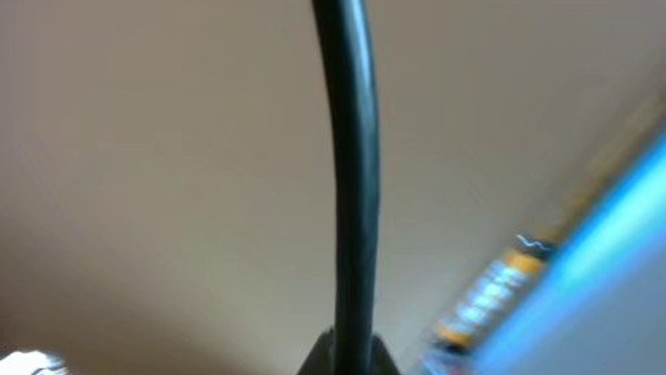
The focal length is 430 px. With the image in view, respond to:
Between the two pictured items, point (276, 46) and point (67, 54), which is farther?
point (67, 54)

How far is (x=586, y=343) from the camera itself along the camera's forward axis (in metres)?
1.43

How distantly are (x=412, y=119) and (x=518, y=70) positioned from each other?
116 mm

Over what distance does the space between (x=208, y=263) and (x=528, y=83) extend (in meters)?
0.49

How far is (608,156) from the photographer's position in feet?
1.56

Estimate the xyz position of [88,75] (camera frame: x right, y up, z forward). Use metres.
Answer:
(-0.258, 0.118, 0.471)

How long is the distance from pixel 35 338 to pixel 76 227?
38.4 centimetres

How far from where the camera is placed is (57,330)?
83.0 centimetres

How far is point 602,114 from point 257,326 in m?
0.59

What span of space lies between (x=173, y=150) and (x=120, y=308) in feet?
1.28

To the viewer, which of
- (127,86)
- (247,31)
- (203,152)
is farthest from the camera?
(203,152)

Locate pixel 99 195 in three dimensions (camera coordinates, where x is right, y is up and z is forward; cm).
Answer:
(-31.0, -1.1, 58.7)

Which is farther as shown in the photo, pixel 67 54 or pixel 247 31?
pixel 67 54

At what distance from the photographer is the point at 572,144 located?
0.47m

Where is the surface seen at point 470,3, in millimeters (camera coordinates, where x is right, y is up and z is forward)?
(128, 170, 399)

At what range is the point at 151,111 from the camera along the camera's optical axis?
1.602ft

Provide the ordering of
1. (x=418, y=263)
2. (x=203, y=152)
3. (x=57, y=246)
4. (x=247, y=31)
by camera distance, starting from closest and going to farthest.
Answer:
(x=247, y=31)
(x=203, y=152)
(x=418, y=263)
(x=57, y=246)

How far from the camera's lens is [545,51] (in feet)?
1.37

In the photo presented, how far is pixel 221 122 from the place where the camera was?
1.580ft

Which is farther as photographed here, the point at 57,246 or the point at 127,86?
the point at 57,246

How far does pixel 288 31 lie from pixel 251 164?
0.17m

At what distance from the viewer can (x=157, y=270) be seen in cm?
67.0

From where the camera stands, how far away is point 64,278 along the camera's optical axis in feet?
2.37
